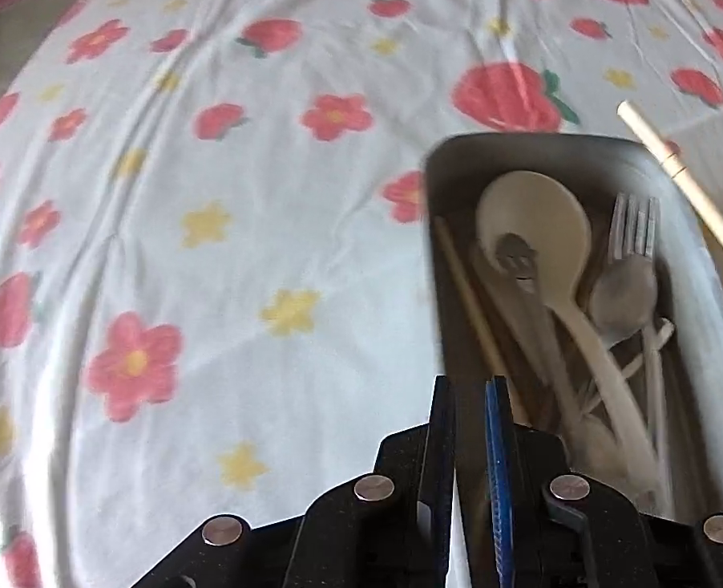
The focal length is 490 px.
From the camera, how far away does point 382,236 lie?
24.7cm

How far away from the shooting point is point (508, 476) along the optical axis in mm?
82

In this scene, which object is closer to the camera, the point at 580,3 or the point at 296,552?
the point at 296,552

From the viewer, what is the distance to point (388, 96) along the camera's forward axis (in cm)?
29.8

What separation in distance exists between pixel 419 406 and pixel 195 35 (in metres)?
0.34

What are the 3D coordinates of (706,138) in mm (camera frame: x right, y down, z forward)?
(237, -110, 271)

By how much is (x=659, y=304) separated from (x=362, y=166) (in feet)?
0.57

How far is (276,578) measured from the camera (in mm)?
73

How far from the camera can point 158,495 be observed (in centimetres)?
19.4

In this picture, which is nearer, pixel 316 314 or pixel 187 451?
pixel 187 451

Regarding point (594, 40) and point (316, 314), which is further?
point (594, 40)

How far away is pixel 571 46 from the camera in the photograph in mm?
322

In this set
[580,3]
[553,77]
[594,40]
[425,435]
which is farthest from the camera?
[580,3]

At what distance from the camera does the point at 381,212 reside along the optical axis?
10.02 inches

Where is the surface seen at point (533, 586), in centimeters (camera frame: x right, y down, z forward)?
(2.4, 4.7, 6.4)

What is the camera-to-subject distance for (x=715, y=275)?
0.16m

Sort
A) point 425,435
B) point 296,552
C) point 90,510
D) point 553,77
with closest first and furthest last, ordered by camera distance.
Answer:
point 296,552 → point 425,435 → point 90,510 → point 553,77

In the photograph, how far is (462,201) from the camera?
239 mm

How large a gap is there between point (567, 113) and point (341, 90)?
150 millimetres

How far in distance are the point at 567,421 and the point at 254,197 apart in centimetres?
19.4

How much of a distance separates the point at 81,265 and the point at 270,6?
0.26m

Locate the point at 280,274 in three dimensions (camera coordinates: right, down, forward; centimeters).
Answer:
(-4.0, -0.9, 24.1)

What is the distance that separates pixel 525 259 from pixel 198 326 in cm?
15.9
